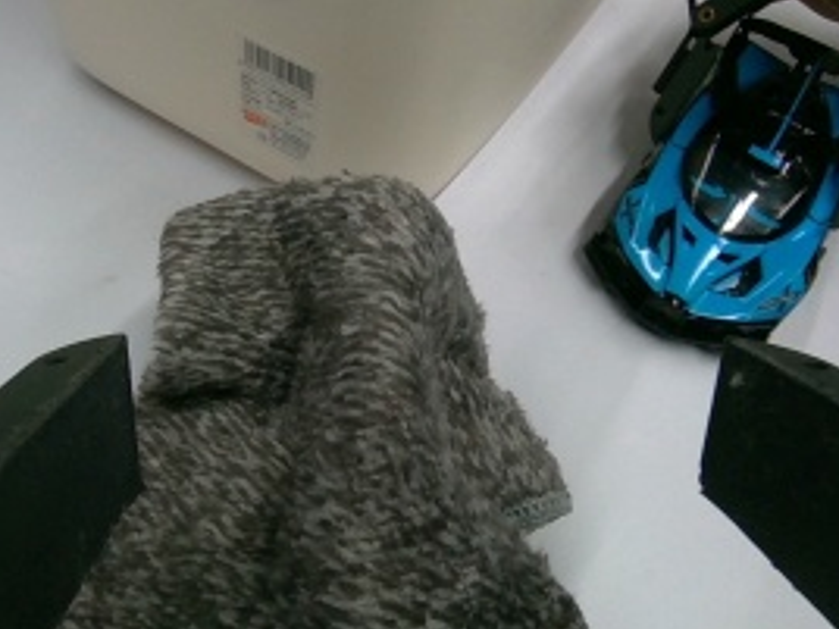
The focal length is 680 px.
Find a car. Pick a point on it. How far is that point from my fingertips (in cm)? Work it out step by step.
Where the fingertips would meet: at (418, 367), depth ≈ 11.4 cm
Car: at (709, 248), depth ≈ 22.4 cm
Ahead = object depth - fingertip depth = 22.4 - 11.4 = 11.0 cm
Right of the fingertips ≈ 10.6 cm
Down from the fingertips ≈ -3.2 cm
Straight-line distance = √(ahead² + right² + down²) = √(11.0² + 10.6² + (-3.2)²) = 15.6 cm
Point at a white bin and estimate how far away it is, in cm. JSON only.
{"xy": [352, 61], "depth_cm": 17.8}
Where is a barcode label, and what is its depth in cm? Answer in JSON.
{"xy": [270, 64], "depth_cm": 19.5}
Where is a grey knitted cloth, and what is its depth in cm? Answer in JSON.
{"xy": [320, 567], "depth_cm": 10.6}
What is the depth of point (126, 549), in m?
0.13
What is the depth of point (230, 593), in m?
0.12
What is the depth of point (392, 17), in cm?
16.4
